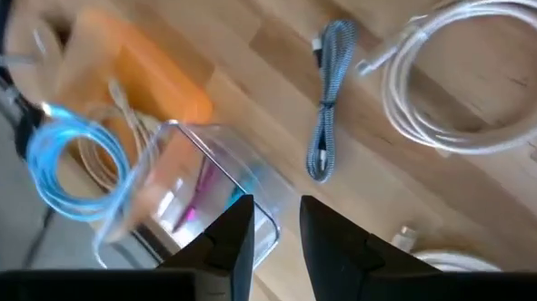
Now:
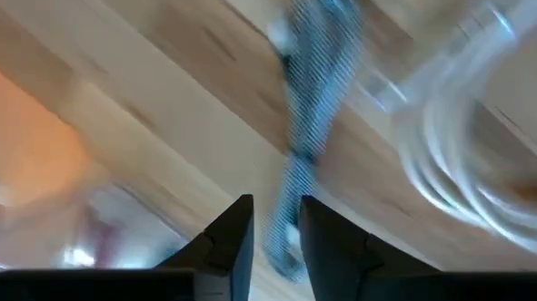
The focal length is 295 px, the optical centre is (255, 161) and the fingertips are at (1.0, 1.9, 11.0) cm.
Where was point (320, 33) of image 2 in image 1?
[333, 38]
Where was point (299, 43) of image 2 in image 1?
[326, 45]
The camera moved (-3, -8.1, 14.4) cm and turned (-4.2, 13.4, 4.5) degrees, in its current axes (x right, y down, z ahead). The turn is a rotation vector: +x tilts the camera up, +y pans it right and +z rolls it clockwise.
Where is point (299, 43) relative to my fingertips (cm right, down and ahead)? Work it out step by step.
Same point in image 1: (326, 45)
Lens distortion: small
Corrected for the turn = (326, 45) rotated by (4.2, -13.4, -4.5) degrees = (247, 20)
Shift in x = 247 − 299 = -52 px
Pixels from centre = 247 − 255 = -8 px
Depth = (focal length × move right − pixels from centre × move ahead) ÷ shift = (295 × (-3) − (-8) × 14.4) ÷ (-52) = (-885 − (-115.2)) ÷ (-52) = -769.8 ÷ (-52) = 14.8 cm
Right of the camera = (x − centre x) × depth ÷ focal length = (299 − 255) × 14.8 ÷ 295 = 2.2 cm
Down from the camera = (y − centre y) × depth ÷ focal length = (43 − 161) × 14.8 ÷ 295 = -5.9 cm
Offset = (right, down, depth) − fingertips = (2.2, -5.9, 14.8) − (1.0, 1.9, 11.0) = (1.2, -7.8, 3.8) cm
If I closed now, would that point be between the fingertips? no
